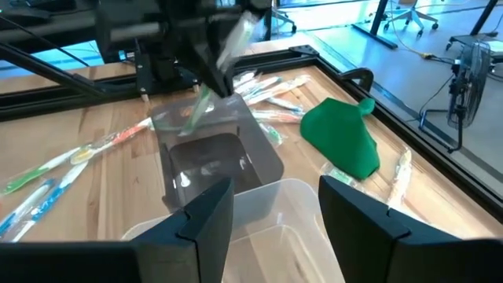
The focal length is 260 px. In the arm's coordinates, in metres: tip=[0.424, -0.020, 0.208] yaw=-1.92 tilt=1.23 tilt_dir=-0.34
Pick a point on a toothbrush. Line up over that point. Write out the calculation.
Toothbrush: at (14, 185)
Going straight down, the gripper lands: below the picture
Error right in the picture ~ -0.358 m
Error up in the picture ~ 0.160 m
Picture right, in the arm's axes = (cos(yaw), sin(yaw)) = (cos(-1.92), sin(-1.92)) = (-0.342, -0.940)
Picture up, in the arm's axes = (-sin(yaw), cos(yaw)) = (0.940, -0.342)
Move = error right * picture right + error up * picture up = -0.358 * (-0.342, -0.940) + 0.160 * (0.940, -0.342) = (0.273, 0.282) m
New position = tip + move = (0.424, -0.020) + (0.273, 0.282) = (0.697, 0.262) m
Length of the move = sqrt(0.273**2 + 0.282**2) = 0.392 m
Lined up before the move (within 0.02 m)? 0.392 >= 0.02, so no
